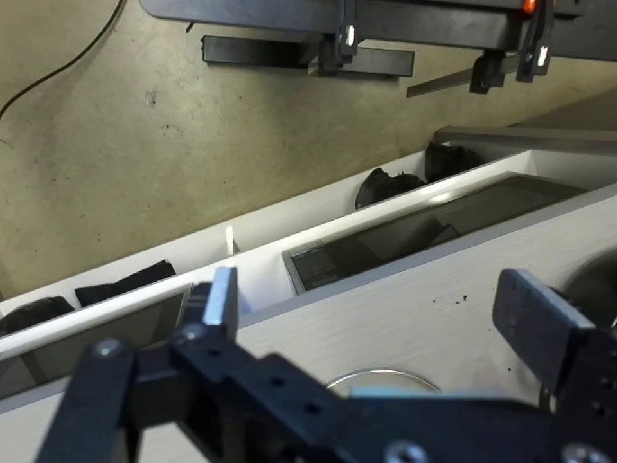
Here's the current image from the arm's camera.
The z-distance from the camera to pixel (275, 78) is 4.9 ft.
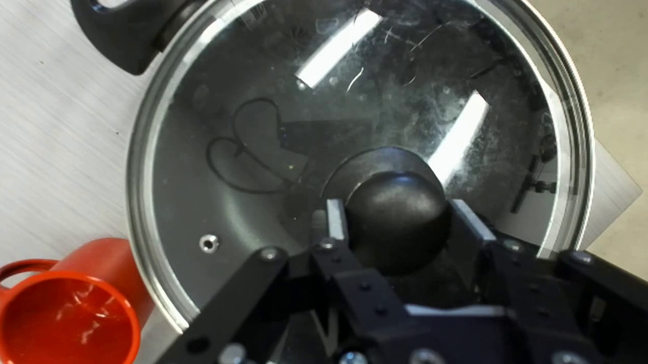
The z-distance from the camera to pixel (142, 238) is 0.7 ft.
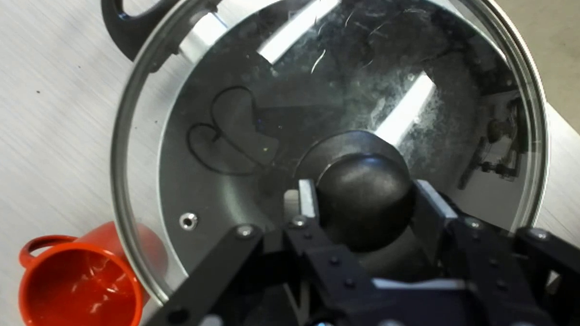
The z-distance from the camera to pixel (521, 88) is 0.7 ft.
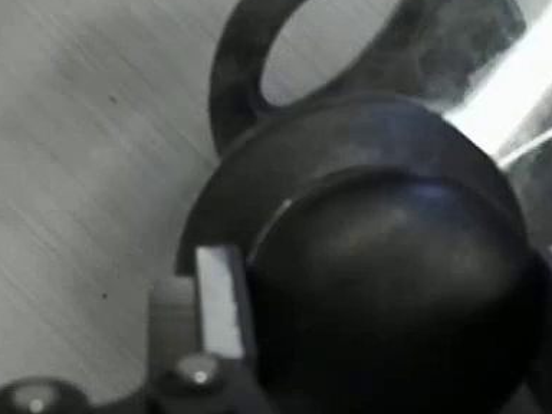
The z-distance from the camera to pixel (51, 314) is 1.2 ft.
